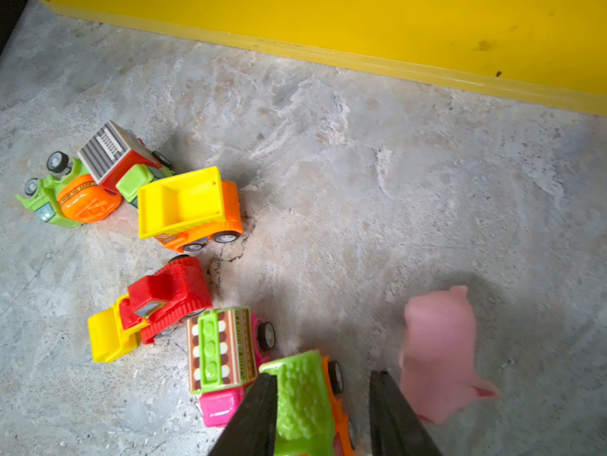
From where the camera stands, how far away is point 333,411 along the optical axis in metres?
0.10

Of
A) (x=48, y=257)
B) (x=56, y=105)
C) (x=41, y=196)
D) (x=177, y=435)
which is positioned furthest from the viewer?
(x=56, y=105)

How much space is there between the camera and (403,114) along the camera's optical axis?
14.7 cm

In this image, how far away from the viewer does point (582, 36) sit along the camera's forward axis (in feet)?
0.39

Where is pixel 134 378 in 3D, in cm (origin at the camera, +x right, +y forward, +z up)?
(-9.3, 15.8, -7.8)

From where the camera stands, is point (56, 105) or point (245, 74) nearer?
point (245, 74)

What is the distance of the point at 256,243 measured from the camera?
0.509 feet

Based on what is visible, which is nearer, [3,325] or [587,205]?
[587,205]

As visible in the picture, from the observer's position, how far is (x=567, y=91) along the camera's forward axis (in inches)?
4.70

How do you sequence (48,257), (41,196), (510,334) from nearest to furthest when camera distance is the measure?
(510,334)
(41,196)
(48,257)

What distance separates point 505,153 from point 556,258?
0.05 meters

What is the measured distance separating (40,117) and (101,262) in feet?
0.47

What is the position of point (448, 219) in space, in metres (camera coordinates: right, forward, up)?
(0.070, 0.130, 0.004)

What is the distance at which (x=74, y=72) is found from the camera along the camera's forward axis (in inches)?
9.39

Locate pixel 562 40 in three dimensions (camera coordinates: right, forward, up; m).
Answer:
(0.120, 0.120, 0.081)

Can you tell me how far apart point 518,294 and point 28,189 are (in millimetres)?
274

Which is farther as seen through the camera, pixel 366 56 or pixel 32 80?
pixel 32 80

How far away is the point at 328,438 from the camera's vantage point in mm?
98

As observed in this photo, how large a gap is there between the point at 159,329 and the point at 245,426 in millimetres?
93

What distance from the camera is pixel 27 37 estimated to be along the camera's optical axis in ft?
0.89

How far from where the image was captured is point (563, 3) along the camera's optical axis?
124 millimetres

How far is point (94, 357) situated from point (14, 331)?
93 millimetres
